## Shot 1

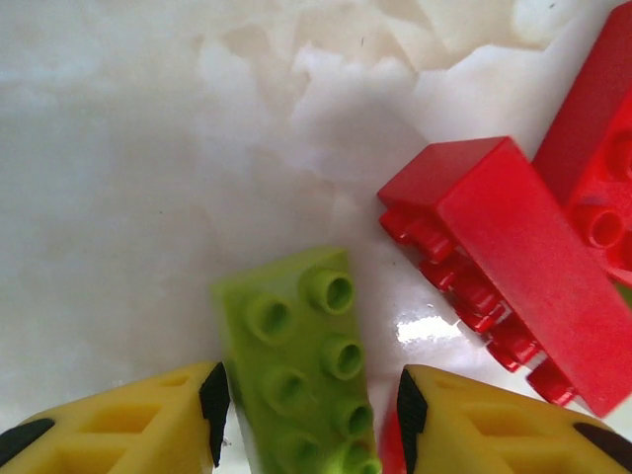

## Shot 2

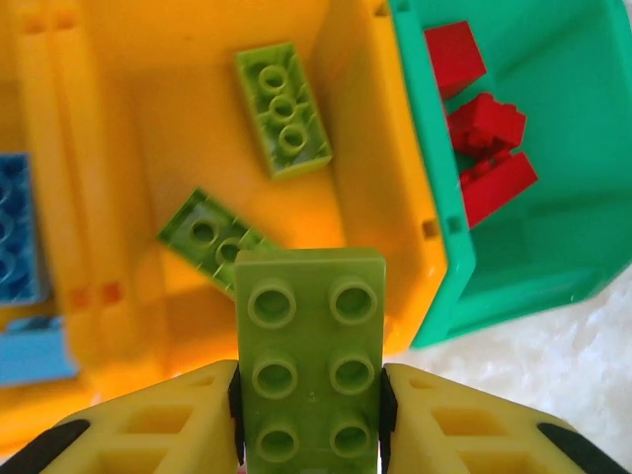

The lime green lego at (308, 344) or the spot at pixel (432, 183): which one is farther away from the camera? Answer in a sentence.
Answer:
From the camera's viewpoint, the farther of the lime green lego at (308, 344) and the spot at pixel (432, 183) is the spot at pixel (432, 183).
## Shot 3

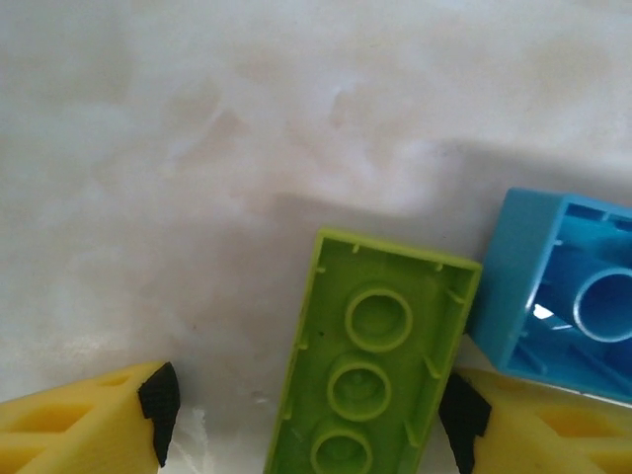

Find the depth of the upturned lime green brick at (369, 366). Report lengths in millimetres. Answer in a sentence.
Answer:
From the viewpoint of this photo, the upturned lime green brick at (369, 366) is 78 millimetres away.
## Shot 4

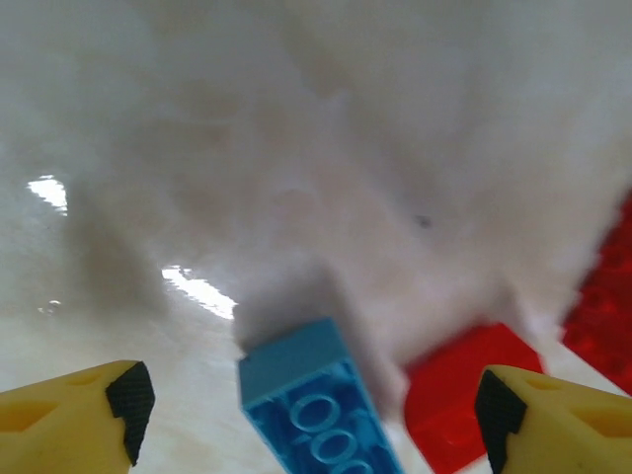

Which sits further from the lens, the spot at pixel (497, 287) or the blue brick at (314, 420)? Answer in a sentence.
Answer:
Of the blue brick at (314, 420) and the spot at pixel (497, 287), the one sitting further away is the spot at pixel (497, 287).
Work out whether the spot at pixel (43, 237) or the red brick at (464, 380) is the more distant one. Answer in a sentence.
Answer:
Of the spot at pixel (43, 237) and the red brick at (464, 380), the one farther from the camera is the red brick at (464, 380).
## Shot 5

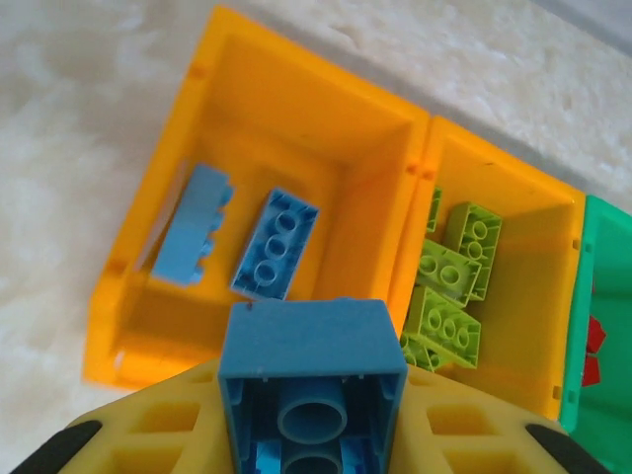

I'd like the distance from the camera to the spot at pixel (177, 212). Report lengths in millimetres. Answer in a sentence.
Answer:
The spot at pixel (177, 212) is at a depth of 200 millimetres.
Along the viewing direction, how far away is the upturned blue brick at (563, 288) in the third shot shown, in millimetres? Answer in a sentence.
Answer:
The range from the camera to the upturned blue brick at (563, 288) in the third shot shown is 69 millimetres.
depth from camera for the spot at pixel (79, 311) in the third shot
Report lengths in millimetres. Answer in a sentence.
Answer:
Along the camera's viewing axis, the spot at pixel (79, 311) in the third shot is 92 millimetres out.
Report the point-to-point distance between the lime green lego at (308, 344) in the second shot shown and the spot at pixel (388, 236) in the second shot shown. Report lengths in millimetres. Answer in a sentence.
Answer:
Taking depth into account, the lime green lego at (308, 344) in the second shot shown and the spot at pixel (388, 236) in the second shot shown are 99 millimetres apart.
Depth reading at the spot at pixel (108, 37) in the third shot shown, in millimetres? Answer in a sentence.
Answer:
The distance from the camera to the spot at pixel (108, 37) in the third shot shown is 80 millimetres.
